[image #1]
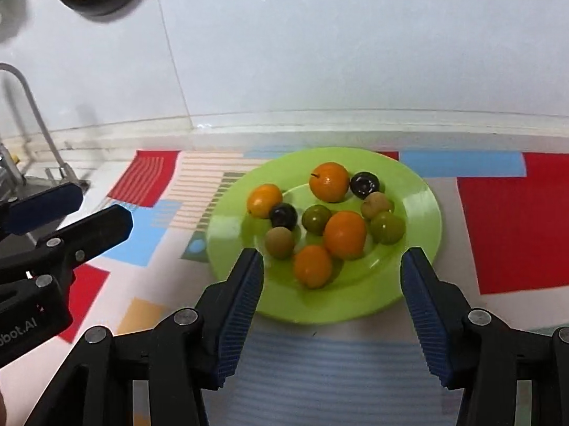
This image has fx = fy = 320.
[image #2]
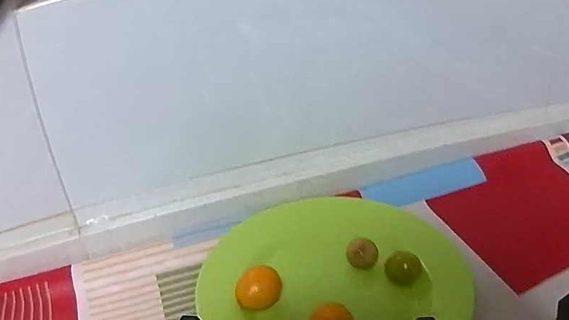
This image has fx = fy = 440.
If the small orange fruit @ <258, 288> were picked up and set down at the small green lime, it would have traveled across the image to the right.
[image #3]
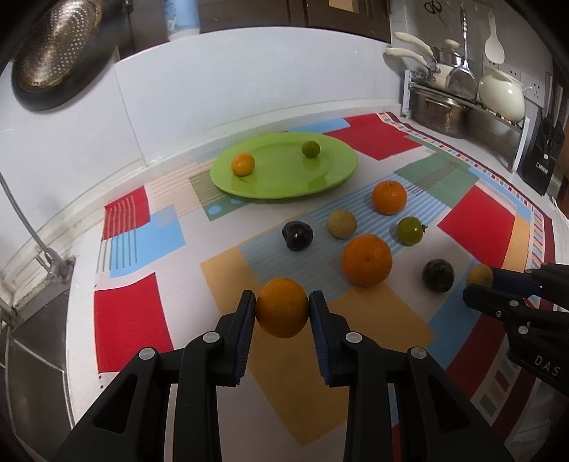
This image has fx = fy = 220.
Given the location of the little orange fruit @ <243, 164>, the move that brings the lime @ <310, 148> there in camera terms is 9.9 centimetres to the left, 3.7 centimetres down and 2.8 centimetres back.
